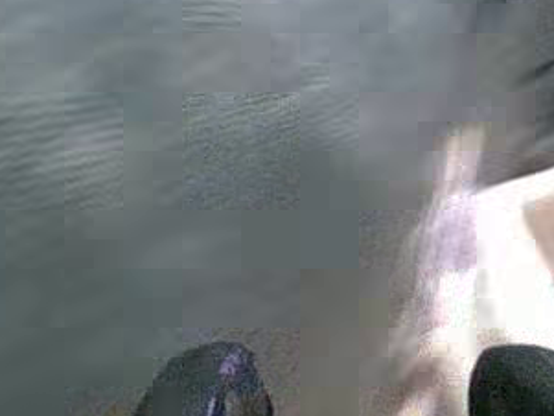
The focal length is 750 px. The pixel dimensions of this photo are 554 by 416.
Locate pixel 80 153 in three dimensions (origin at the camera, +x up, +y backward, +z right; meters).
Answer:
(0.007, -0.103, -0.026)

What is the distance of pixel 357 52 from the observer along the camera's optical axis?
178mm

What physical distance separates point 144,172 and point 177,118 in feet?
0.037

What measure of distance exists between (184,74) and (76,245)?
34 millimetres

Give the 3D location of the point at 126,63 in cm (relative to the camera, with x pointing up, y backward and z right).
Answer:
(2.0, -11.0, -2.1)

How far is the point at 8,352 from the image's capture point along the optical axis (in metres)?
0.098

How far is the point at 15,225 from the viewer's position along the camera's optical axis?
0.095m

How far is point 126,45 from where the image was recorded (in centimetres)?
10.9

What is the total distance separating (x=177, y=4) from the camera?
0.119 meters

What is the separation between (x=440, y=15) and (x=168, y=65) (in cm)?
12.8

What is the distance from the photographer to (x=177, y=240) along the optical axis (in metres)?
0.127

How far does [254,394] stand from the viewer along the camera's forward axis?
95 millimetres

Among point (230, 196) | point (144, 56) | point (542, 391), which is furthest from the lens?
point (230, 196)

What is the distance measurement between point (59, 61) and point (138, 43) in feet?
0.052

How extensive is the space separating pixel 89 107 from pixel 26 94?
1.0 cm

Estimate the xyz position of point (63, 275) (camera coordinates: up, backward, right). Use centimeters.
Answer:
(-1.0, -10.5, -3.0)

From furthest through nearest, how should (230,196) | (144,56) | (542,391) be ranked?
(230,196) > (144,56) > (542,391)

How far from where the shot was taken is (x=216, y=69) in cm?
13.0

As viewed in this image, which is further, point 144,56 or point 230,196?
point 230,196

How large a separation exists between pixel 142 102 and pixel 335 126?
67 mm

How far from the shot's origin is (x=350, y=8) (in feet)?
0.562
